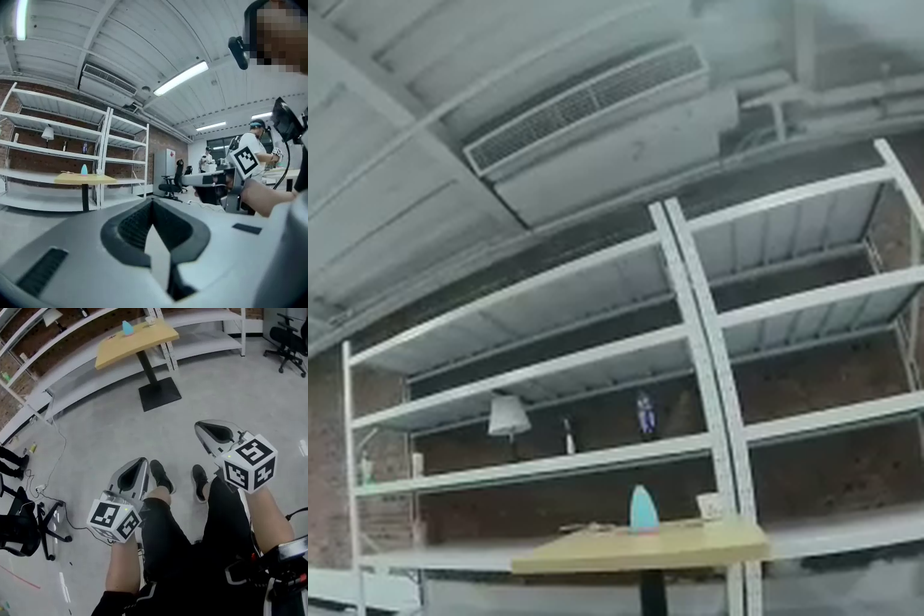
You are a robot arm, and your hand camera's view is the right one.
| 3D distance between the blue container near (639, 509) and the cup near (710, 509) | 0.20 meters |
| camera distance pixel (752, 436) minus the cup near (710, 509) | 0.35 meters |
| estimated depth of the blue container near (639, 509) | 1.13 meters |
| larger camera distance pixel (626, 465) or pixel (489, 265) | Pixel (489, 265) |
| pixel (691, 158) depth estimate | 2.51 meters |
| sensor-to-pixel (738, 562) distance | 0.78 meters |
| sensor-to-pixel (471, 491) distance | 2.26 meters |
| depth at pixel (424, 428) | 2.43 meters |
